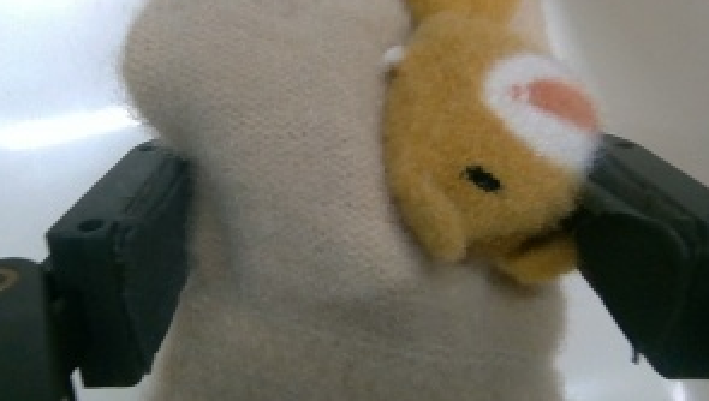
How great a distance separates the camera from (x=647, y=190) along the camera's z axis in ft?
0.252

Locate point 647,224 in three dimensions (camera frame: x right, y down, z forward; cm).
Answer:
(4.1, 0.3, 7.4)

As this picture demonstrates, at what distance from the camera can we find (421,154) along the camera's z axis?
0.233 feet

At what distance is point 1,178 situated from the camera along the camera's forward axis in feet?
0.411

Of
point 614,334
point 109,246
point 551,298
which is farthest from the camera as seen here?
point 614,334

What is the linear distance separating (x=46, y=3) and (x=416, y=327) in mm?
130

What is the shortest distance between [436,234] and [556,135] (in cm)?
2.1

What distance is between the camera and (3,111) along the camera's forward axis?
12.8 cm

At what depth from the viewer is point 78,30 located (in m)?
0.135

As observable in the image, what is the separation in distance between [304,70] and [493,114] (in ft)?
0.088

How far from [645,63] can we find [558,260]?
0.113 meters

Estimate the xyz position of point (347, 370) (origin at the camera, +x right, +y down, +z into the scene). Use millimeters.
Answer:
(-1, 24, 76)

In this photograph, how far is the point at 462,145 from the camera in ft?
0.230

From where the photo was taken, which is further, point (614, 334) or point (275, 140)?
point (614, 334)

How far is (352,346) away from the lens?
7.5 centimetres

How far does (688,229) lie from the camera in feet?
0.230

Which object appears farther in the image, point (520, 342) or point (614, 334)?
point (614, 334)

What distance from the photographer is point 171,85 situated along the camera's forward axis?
0.071 meters

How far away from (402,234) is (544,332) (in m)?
0.033

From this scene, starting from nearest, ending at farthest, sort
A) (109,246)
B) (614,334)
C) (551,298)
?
(109,246), (551,298), (614,334)

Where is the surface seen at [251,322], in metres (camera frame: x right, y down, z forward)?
(-0.015, 0.018, 0.077)
